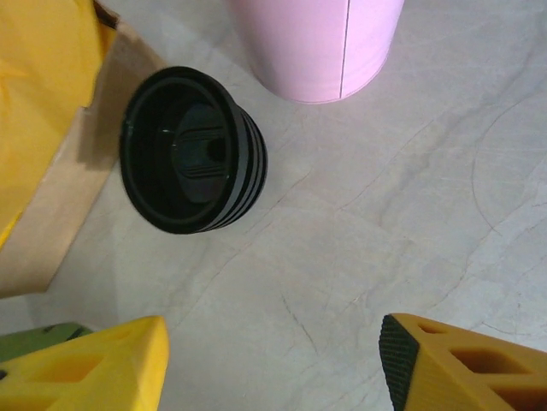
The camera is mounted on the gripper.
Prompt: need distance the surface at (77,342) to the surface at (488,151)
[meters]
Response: 0.242 meters.

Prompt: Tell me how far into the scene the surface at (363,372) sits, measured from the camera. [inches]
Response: 8.6 inches.

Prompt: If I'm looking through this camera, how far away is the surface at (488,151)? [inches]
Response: 8.5 inches.

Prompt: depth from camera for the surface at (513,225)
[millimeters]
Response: 209 millimeters.

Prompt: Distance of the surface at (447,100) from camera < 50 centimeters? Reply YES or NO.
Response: YES.

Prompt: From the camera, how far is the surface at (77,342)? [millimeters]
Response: 74 millimeters.

